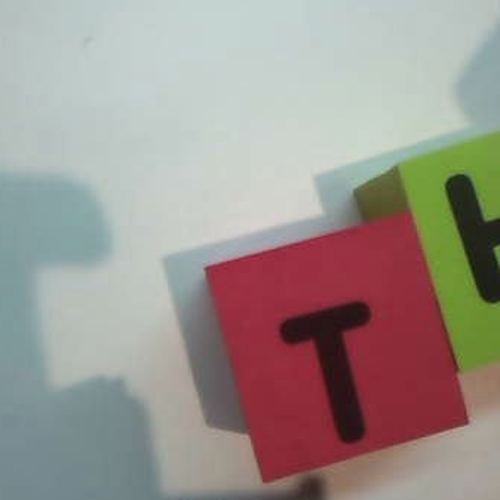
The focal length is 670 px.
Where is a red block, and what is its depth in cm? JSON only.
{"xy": [331, 319], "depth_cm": 15.4}
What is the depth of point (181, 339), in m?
0.201
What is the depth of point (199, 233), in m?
0.202
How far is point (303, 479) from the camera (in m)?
0.202
